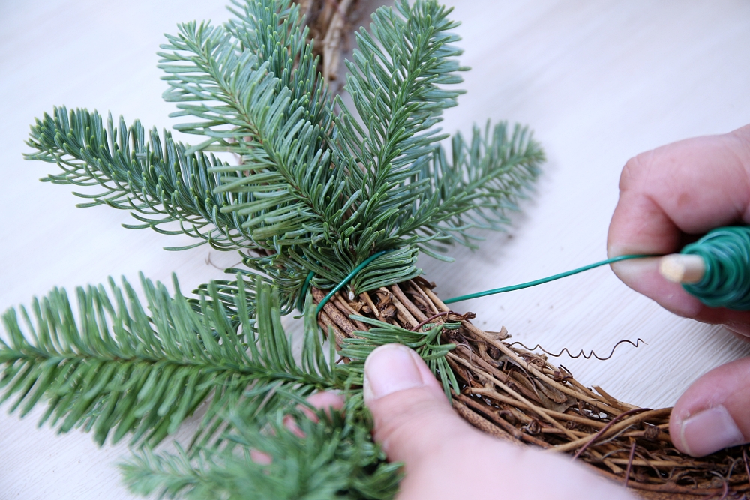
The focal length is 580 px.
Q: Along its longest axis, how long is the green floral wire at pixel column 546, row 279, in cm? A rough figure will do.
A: roughly 7 cm
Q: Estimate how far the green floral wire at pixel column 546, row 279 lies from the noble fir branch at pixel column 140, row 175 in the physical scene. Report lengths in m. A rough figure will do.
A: roughly 0.13 m
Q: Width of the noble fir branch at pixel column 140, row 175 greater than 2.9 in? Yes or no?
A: no
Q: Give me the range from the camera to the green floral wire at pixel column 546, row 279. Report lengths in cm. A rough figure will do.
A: roughly 19 cm
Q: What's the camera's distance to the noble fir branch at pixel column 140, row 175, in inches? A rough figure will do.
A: roughly 7 in
